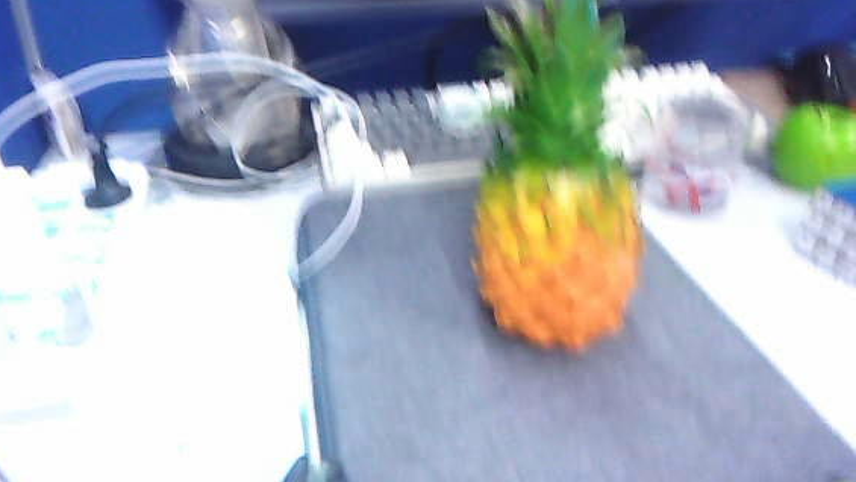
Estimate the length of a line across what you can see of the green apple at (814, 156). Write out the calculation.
Physical size ≈ 7.8 cm
Opposite edges: (814, 103), (814, 187)
Apparent size = 187 − 103 = 84 px
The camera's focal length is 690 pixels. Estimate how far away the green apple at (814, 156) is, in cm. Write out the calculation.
Depth = focal length × physical size / apparent size = 690 × 7.8 / 84 = 64.1 cm
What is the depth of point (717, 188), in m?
0.599
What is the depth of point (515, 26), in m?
0.399
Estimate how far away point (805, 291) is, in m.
0.521
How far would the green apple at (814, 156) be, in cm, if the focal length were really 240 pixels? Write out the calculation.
Depth = focal length × physical size / apparent size = 240 × 7.8 / 84 = 22.3 cm
